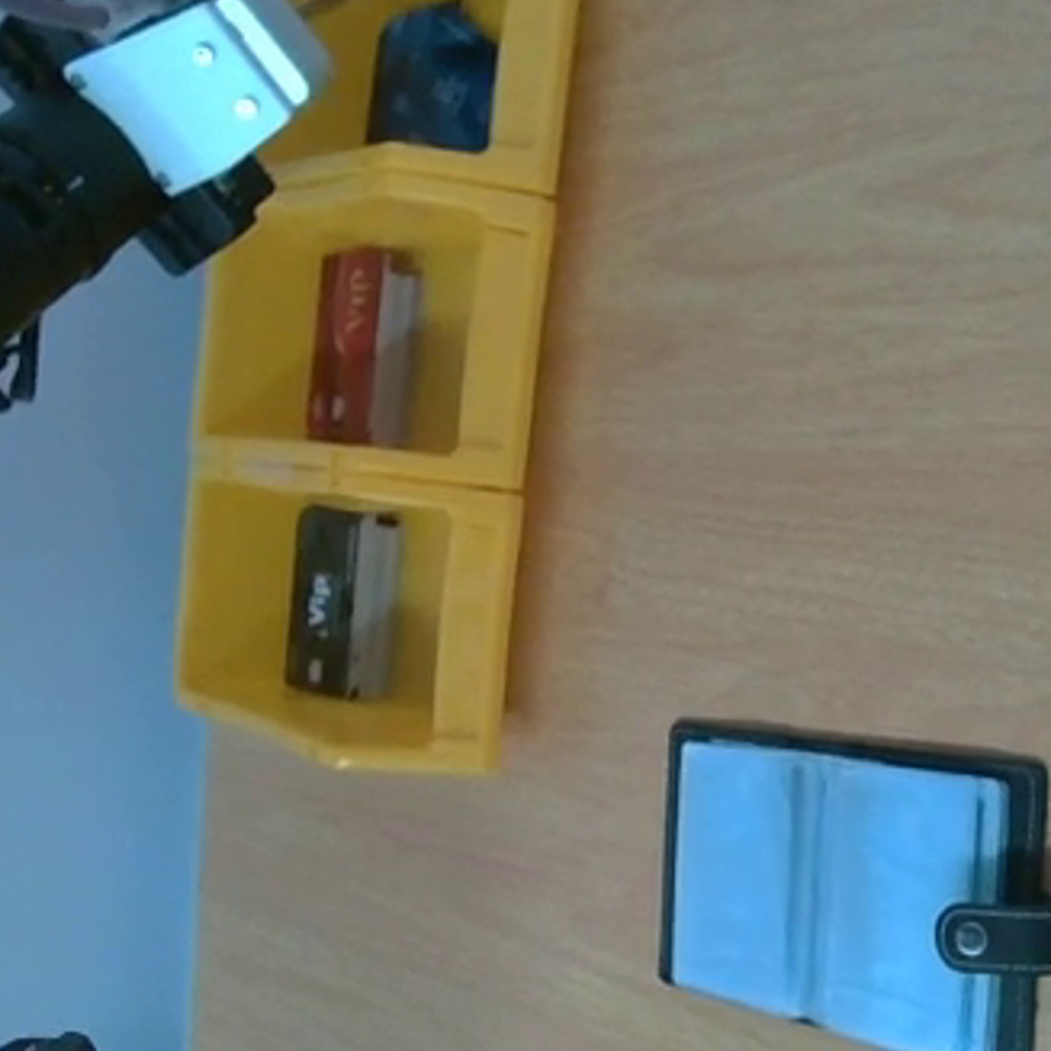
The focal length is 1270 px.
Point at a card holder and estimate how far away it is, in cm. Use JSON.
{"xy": [856, 882], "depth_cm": 43.9}
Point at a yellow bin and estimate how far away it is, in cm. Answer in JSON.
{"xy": [441, 715], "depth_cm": 53.2}
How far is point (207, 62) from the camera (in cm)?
41.6
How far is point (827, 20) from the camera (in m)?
0.463
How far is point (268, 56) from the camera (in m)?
0.414
